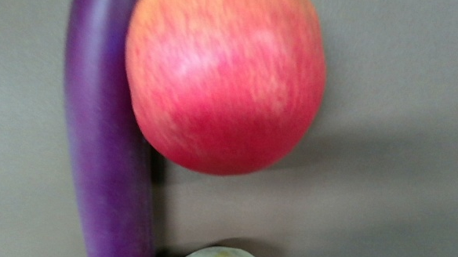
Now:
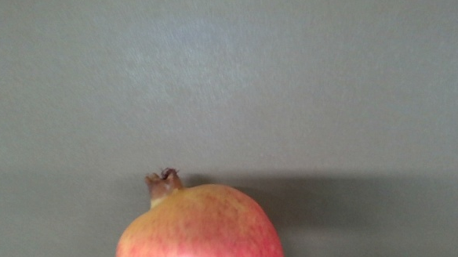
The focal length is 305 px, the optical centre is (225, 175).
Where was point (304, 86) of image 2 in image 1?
out of view
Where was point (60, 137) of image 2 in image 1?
[54, 18]
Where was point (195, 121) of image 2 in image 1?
out of view
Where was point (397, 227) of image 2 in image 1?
[456, 26]
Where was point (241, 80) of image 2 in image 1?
out of view
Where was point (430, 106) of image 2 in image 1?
out of view
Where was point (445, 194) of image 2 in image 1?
out of view
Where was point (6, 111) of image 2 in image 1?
out of view
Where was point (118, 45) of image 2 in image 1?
out of view
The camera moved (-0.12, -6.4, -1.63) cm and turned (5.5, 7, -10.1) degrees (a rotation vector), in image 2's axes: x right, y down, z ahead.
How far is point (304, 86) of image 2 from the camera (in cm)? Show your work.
Match in image 1: out of view, so can't triangulate
Depth: about 16.1 cm
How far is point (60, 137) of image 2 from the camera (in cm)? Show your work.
Match in image 1: (54, 18)
Lens distortion: small
Corrected for the turn = (54, 18) rotated by (-5.5, -7, 10.1) degrees = (41, 13)
Parallax in y = 13 - 137 = -124 px
Pixels from centre = 13 - 175 = -162 px
Depth = (focal length * move down - pixels from centre * move ahead) / parallax = (305 * (-6.4) - (-162) * (-1.63)) / (-124) = (-1952 - 264.06) / (-124) = -2216.06 / (-124) = 17.9 cm
